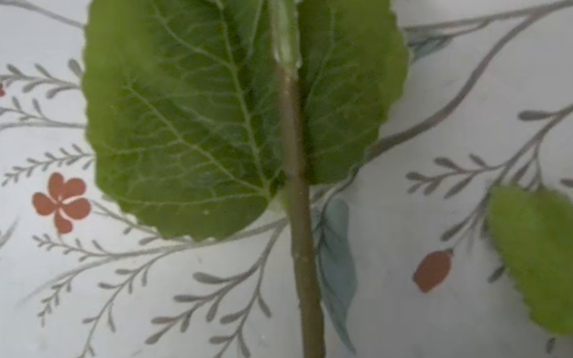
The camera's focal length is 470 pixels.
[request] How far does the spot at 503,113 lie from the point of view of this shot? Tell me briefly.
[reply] It's roughly 10.3cm from the lens.
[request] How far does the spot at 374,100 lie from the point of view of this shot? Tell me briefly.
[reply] It's roughly 9.3cm from the lens.
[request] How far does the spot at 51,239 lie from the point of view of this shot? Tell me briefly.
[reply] It's roughly 12.4cm from the lens.
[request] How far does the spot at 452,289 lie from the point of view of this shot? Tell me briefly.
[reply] It's roughly 10.2cm from the lens.
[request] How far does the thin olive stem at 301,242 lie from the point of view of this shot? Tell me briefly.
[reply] It's roughly 9.9cm from the lens.
